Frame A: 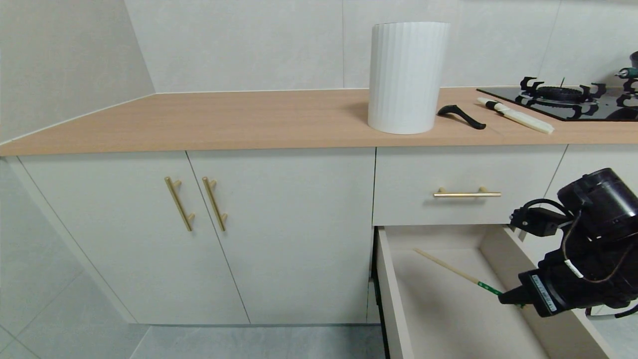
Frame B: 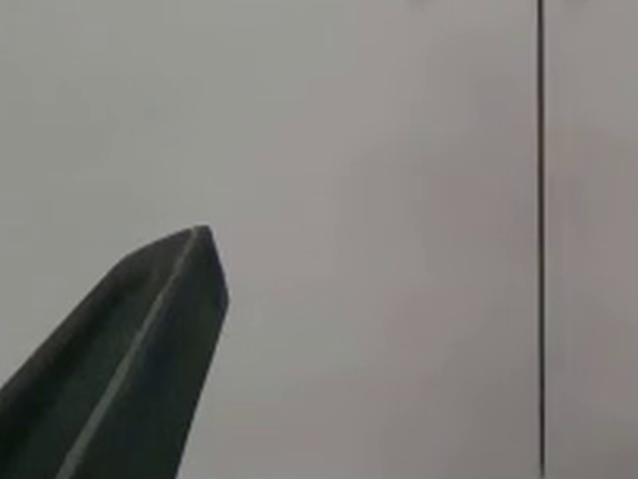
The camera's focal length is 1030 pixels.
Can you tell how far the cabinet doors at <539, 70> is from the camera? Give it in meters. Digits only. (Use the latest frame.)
0.53
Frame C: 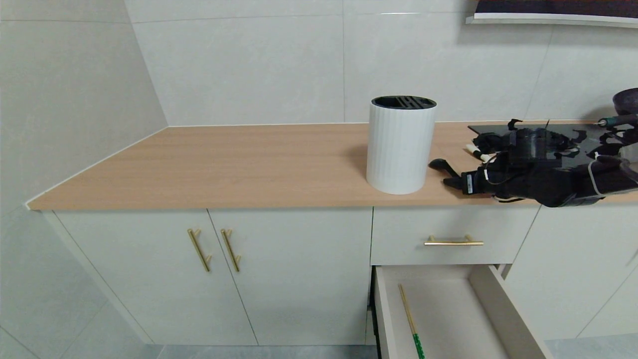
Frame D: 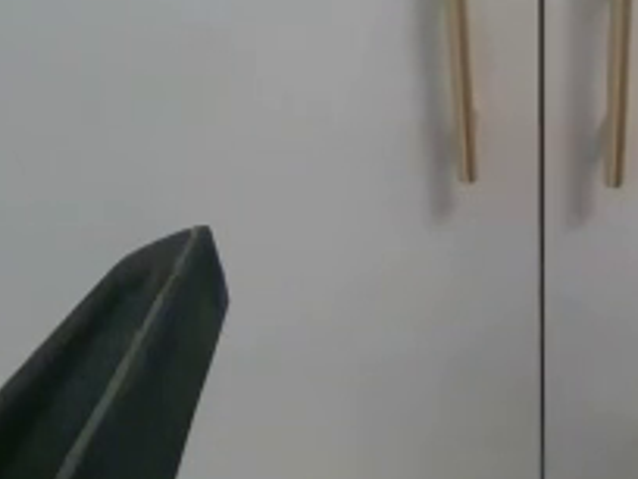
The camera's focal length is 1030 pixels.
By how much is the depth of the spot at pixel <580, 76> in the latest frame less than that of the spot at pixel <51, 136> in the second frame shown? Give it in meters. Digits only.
0.10
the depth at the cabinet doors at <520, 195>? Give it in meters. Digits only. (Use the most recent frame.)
0.58
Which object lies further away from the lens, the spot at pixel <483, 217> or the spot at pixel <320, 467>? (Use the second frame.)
spot at pixel <320, 467>
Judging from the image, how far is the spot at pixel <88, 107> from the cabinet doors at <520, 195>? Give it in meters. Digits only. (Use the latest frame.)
0.25
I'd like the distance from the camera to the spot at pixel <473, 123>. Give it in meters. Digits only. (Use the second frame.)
0.56
